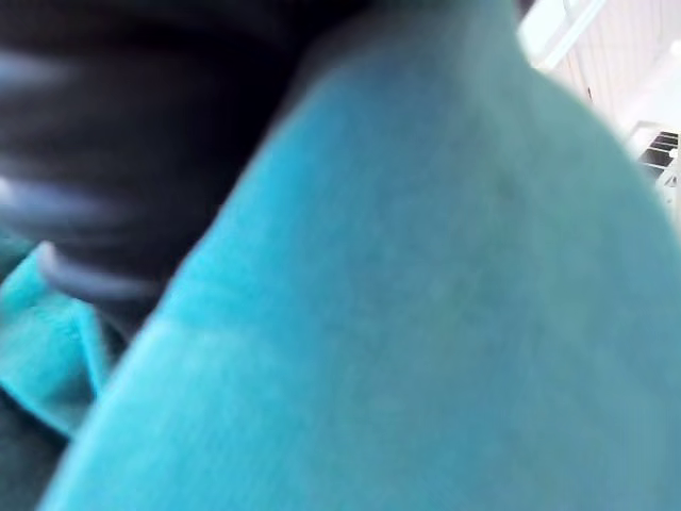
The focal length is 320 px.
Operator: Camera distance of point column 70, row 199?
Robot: about 5.1 centimeters
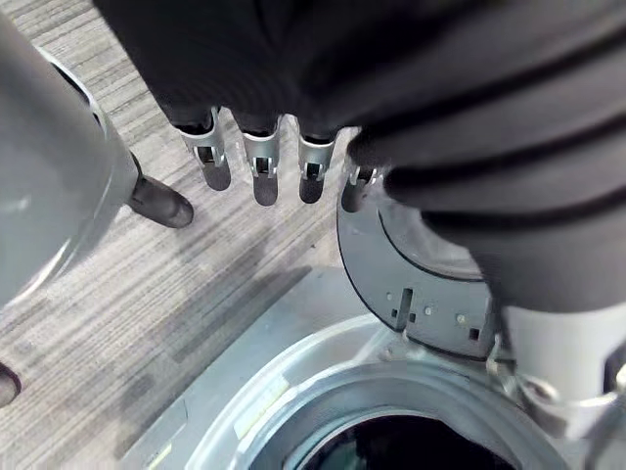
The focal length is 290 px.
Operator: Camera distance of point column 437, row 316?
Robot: about 26.7 centimeters
